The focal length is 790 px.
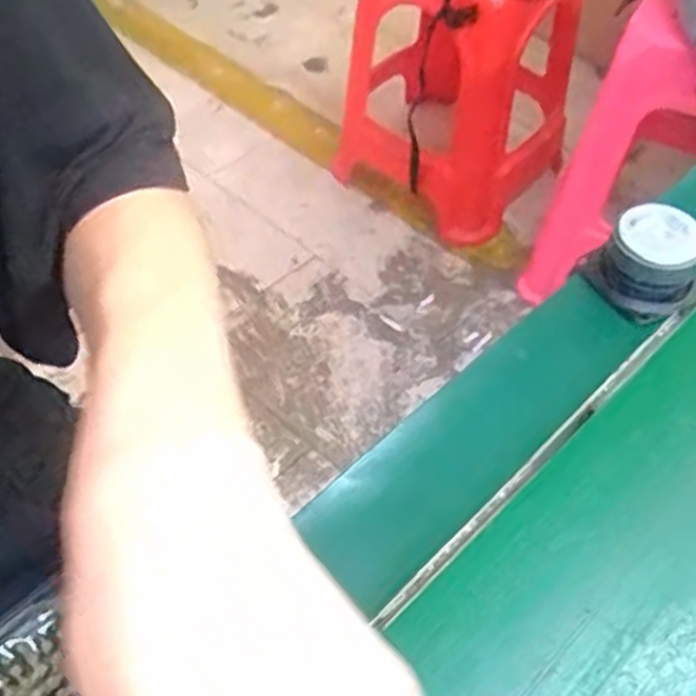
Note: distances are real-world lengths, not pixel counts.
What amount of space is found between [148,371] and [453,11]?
1028 millimetres

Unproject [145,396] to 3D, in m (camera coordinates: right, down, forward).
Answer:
(-0.062, 0.016, 0.249)

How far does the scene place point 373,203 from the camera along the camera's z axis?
1496mm

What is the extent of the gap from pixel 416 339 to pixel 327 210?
0.34 metres

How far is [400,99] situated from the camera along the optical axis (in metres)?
1.62

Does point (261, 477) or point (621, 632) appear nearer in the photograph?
point (261, 477)

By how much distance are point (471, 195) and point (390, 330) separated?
290 mm

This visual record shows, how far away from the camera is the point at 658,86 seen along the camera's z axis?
1.10 metres

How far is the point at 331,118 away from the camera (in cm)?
166.8

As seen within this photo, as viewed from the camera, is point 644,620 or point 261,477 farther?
point 644,620

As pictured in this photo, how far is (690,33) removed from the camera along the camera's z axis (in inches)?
40.32

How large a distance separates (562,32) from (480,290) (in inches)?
17.85

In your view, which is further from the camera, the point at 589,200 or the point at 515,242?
the point at 515,242

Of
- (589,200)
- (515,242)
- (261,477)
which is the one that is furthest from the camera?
(515,242)

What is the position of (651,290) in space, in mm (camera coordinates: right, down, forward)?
(142, -26, 371)

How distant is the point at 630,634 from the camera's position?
0.28 metres

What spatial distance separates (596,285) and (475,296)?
98.9 centimetres

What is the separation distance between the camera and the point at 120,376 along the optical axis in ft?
0.83

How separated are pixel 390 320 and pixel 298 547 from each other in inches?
43.98

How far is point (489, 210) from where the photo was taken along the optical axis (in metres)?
1.44

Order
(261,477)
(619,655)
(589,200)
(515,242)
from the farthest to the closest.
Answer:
(515,242)
(589,200)
(619,655)
(261,477)

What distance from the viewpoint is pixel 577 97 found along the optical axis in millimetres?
1786

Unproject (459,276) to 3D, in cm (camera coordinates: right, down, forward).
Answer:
(19.8, -12.1, 140.6)
